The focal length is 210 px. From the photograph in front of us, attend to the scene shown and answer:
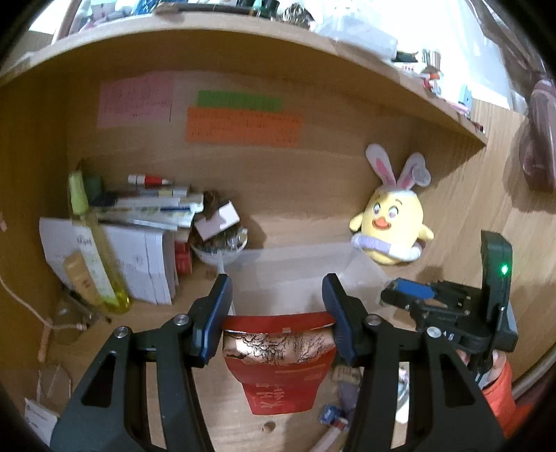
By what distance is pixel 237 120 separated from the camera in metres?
0.34

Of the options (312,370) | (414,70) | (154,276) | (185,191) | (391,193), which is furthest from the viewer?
(391,193)

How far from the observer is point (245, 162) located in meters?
0.38

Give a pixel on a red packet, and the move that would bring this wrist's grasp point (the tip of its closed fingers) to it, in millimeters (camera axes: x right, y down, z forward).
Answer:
[283, 375], offset (3, 33, -52)

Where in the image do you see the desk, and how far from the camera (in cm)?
[139, 320], 25.0 cm

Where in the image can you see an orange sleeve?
[500, 393]

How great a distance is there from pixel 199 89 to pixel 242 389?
44.4 cm

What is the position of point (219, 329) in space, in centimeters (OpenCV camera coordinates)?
(-2.5, 4.5, 8.1)

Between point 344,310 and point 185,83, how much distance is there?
1.236 feet

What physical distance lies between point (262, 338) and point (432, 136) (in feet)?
1.81

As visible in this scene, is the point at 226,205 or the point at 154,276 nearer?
the point at 154,276

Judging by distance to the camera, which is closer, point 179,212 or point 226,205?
point 179,212

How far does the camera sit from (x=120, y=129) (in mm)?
270

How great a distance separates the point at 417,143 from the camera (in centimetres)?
43.3

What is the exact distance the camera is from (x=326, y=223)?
0.52 m

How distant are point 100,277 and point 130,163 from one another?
209 millimetres

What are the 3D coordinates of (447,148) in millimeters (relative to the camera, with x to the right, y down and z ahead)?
(388, -173, 350)

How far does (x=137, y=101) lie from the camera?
258 mm

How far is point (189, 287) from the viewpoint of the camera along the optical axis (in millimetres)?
331

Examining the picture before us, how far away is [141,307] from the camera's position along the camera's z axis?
270 millimetres
